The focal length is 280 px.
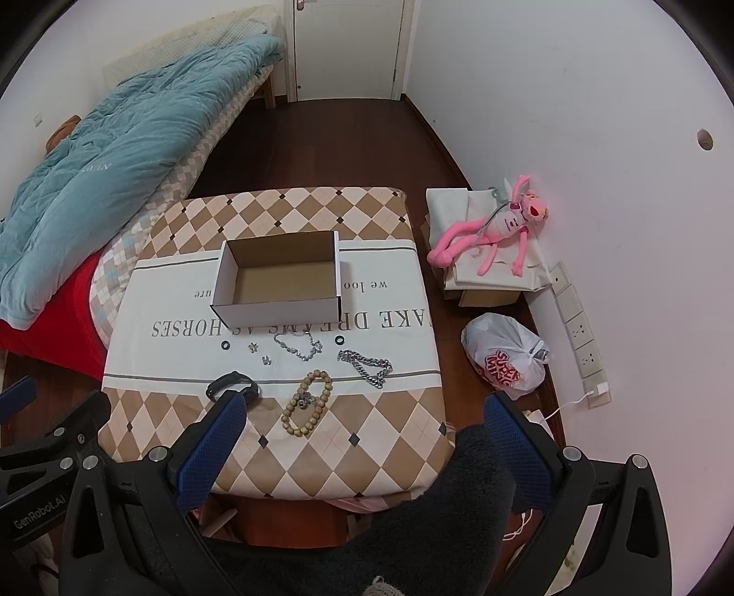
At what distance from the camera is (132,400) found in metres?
0.326

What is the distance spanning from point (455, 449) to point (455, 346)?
22.57 inches

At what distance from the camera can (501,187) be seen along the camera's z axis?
905mm

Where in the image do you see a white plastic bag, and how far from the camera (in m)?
(505, 357), 0.705 m

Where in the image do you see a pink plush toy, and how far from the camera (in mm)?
(499, 225), 809 mm

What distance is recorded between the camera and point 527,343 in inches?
28.32

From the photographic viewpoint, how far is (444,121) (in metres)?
1.320

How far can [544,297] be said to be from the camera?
2.608 feet

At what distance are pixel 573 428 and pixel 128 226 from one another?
133.2cm

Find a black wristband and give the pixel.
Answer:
(232, 385)

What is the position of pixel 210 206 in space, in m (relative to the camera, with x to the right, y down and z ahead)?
(-0.341, -0.234, 0.529)

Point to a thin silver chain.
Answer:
(298, 346)

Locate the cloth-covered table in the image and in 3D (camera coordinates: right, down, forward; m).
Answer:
(393, 432), at (0.038, 0.159, 0.351)

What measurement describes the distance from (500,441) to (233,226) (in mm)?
563

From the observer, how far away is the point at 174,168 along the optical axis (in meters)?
0.595

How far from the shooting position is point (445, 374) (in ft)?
2.788

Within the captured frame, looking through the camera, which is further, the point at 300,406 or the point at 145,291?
the point at 145,291

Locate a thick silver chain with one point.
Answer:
[367,362]

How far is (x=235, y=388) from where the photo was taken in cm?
36.0

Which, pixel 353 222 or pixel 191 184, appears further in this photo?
pixel 191 184

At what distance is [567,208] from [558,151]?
0.598 ft

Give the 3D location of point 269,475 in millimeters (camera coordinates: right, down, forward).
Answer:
(-123, 212, 308)

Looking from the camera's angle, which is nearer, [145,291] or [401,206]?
[145,291]
